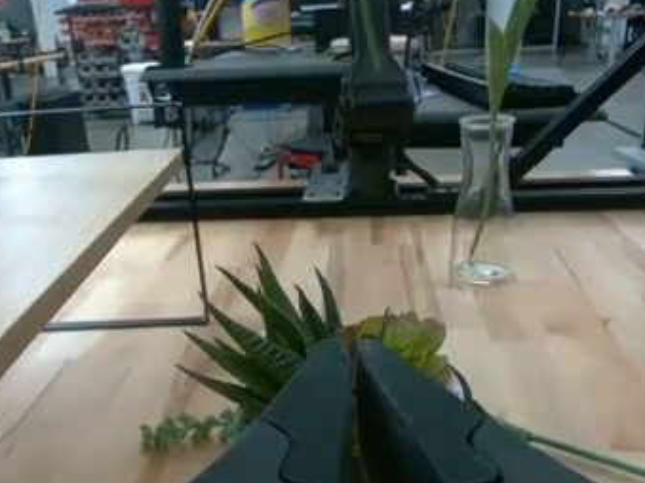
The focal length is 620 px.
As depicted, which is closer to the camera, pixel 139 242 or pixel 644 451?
pixel 644 451

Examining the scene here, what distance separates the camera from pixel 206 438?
0.399 meters

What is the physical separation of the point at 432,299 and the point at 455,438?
19.70 inches

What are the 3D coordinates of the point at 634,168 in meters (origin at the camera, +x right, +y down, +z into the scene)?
(0.433, -0.102, 0.876)

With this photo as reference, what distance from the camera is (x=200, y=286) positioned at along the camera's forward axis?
62.1 cm

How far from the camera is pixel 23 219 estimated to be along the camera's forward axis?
33.1 centimetres

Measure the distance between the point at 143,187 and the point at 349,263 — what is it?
0.992 feet

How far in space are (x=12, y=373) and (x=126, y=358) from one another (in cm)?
10.0

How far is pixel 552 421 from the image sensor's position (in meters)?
0.392

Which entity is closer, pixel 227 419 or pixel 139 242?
pixel 227 419

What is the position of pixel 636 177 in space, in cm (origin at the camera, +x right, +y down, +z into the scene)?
(40.4, -8.2, 81.1)

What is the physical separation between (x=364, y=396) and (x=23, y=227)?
0.935 ft

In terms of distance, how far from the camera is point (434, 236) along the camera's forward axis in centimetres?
70.8

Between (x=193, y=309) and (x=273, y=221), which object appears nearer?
(x=193, y=309)

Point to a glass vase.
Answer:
(482, 196)

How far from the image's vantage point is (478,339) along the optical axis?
0.492 meters

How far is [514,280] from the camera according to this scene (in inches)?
23.28

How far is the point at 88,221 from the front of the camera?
1.060ft
